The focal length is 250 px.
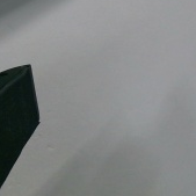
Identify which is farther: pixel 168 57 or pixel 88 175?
pixel 168 57

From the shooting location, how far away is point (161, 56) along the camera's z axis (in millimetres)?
171

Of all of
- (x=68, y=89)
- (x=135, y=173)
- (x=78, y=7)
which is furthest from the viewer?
(x=78, y=7)

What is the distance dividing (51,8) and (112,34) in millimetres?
55

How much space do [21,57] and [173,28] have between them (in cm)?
11.2

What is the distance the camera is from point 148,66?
167 millimetres

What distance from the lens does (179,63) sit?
0.17 m

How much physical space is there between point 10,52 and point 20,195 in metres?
0.09

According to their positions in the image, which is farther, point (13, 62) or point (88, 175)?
point (13, 62)

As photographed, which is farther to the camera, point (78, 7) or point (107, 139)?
point (78, 7)

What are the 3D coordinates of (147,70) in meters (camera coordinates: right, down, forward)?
(0.034, -0.019, 0.165)

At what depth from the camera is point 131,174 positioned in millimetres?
131

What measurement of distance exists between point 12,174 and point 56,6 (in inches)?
5.14

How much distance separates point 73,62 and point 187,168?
9.7 centimetres

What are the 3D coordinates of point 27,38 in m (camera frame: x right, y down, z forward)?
(-0.050, -0.042, 0.184)

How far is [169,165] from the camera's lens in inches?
5.19

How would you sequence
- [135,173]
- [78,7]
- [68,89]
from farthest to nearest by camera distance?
[78,7] > [68,89] > [135,173]

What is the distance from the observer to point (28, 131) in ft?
0.32

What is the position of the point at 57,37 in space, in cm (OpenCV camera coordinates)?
(-2.9, -4.4, 18.4)

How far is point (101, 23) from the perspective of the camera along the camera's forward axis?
0.624 feet

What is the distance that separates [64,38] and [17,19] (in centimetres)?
4.2

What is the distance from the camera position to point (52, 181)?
132 millimetres

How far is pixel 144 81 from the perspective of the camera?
16.1cm
